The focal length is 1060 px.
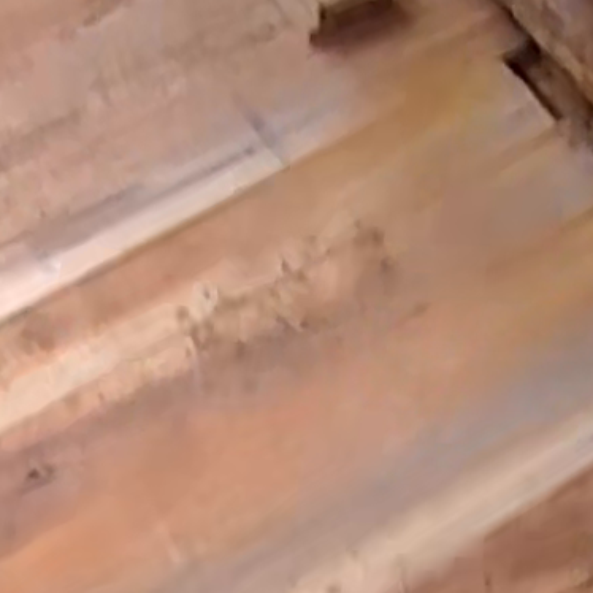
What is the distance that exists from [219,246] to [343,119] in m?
0.115

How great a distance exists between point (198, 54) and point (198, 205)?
105mm

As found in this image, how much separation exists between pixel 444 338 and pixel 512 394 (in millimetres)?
48

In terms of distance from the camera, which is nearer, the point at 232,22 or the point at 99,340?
the point at 99,340

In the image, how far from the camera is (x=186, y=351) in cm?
58.3

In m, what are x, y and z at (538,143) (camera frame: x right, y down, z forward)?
(0.145, -0.090, 0.652)

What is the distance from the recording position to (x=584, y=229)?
0.622 metres

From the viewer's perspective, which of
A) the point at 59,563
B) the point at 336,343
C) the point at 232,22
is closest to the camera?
the point at 59,563

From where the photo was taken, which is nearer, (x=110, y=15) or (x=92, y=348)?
(x=92, y=348)

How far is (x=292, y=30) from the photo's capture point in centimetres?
68.0

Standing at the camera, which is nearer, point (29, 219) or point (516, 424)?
point (516, 424)

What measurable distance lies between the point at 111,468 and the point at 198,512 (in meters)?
0.052

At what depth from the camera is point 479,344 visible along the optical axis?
58.5cm

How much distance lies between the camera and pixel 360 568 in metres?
0.523

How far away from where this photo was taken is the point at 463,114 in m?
0.666

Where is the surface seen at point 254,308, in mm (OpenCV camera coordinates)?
(-23, 7, 596)

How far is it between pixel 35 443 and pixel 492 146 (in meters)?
0.320

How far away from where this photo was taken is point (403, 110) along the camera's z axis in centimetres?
66.5

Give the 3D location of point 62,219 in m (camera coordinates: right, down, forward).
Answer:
(-0.137, -0.044, 0.632)

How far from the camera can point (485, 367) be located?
57.9cm

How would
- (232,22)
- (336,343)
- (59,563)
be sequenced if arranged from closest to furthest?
(59,563) → (336,343) → (232,22)

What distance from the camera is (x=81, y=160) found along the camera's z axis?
25.59 inches

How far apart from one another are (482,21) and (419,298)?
19.7 cm
